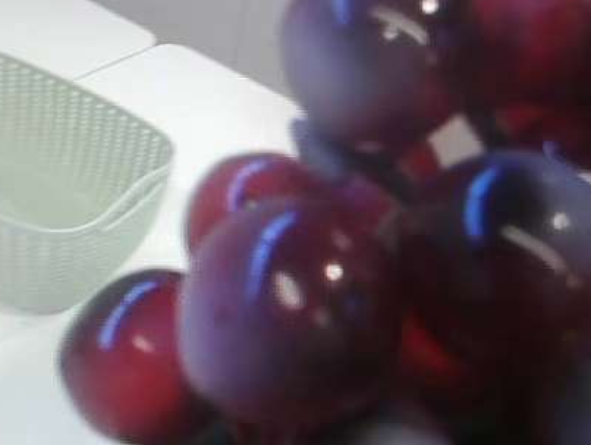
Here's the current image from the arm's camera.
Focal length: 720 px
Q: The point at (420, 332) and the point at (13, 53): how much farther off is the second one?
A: 66.7 cm
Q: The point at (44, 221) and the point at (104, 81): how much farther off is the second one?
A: 16.9 cm
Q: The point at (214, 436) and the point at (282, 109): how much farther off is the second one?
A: 70.5 cm
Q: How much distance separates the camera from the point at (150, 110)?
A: 72.4 cm
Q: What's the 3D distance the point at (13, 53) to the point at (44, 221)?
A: 25.4 cm
